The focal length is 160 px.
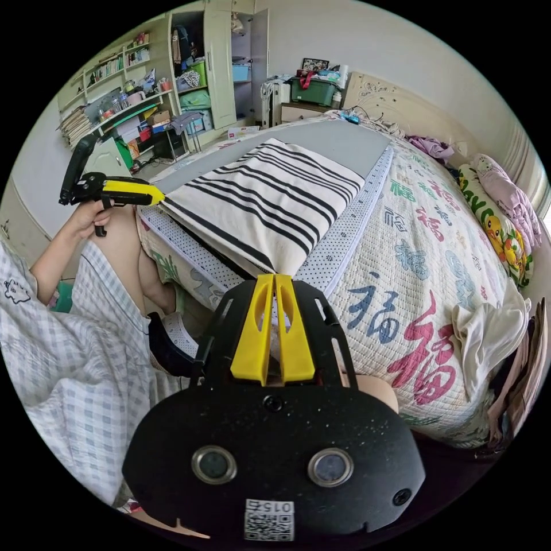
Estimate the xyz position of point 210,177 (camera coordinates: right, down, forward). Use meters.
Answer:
(-0.191, -0.311, 0.418)

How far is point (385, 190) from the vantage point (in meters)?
0.482

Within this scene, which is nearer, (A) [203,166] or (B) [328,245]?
(B) [328,245]

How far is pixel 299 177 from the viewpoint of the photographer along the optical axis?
0.402m

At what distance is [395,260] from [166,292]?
96.6 centimetres

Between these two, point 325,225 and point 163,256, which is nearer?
point 325,225

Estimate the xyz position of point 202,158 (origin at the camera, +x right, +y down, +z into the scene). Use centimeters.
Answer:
(-26.7, -46.1, 48.4)

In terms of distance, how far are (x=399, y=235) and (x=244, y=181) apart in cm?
46.8

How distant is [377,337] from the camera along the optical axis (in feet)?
0.880

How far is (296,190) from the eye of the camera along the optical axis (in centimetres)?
37.4

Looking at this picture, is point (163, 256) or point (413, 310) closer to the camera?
point (413, 310)

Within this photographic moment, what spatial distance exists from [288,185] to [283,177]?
0.045m

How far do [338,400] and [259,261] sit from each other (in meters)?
0.265

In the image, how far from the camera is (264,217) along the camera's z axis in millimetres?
336

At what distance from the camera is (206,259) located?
340 millimetres

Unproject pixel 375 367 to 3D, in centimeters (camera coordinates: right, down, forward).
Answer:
(21.5, 18.2, 27.0)

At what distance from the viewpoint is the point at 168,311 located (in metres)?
0.813

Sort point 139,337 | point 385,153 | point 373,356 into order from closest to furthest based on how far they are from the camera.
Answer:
1. point 373,356
2. point 139,337
3. point 385,153

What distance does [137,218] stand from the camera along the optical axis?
41.4 cm

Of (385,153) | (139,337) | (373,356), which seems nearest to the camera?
(373,356)

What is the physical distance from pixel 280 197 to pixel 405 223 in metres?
0.415

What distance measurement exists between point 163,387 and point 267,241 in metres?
0.456

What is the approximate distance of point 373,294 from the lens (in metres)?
0.300
